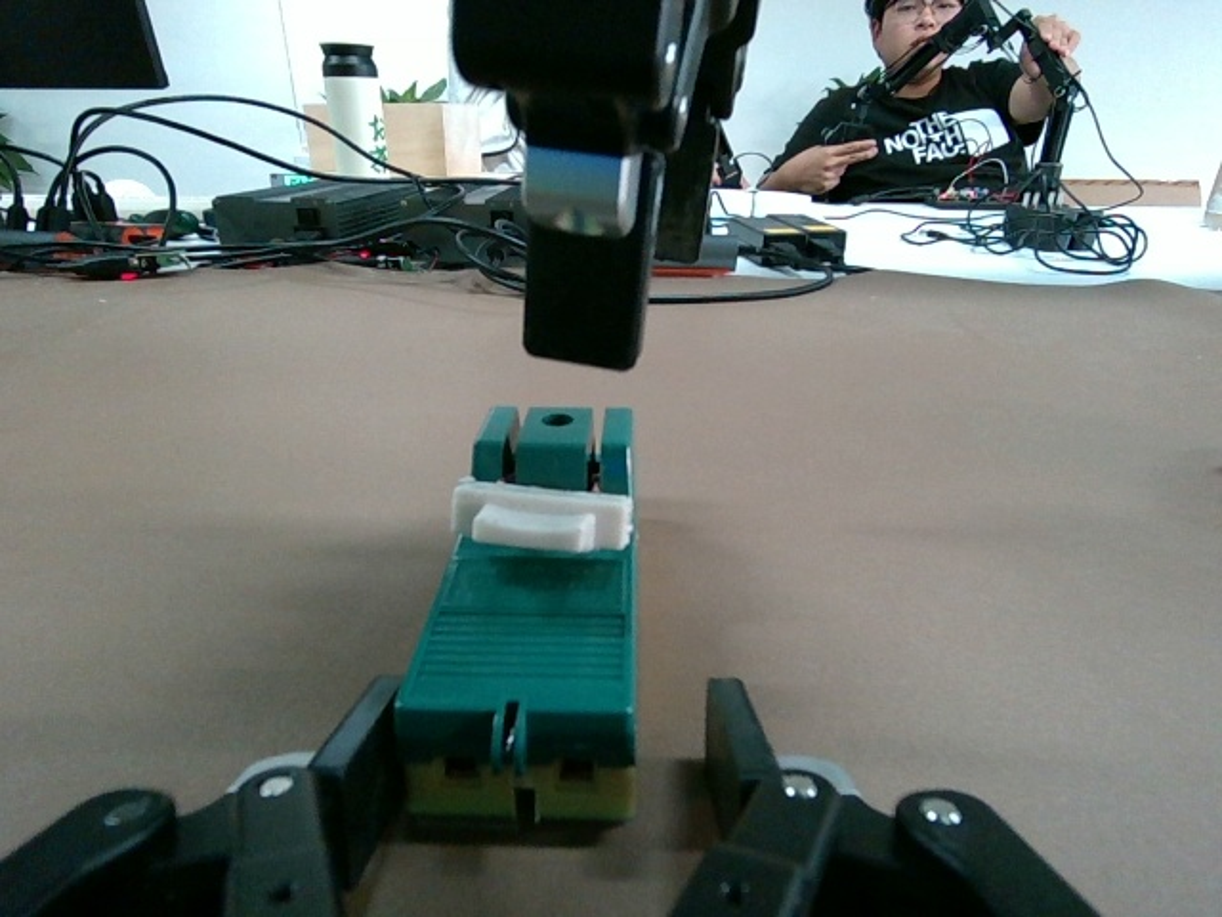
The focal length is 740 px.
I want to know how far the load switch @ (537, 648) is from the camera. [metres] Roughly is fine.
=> around 0.14 m
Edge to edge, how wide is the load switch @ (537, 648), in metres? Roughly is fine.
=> around 0.04 m
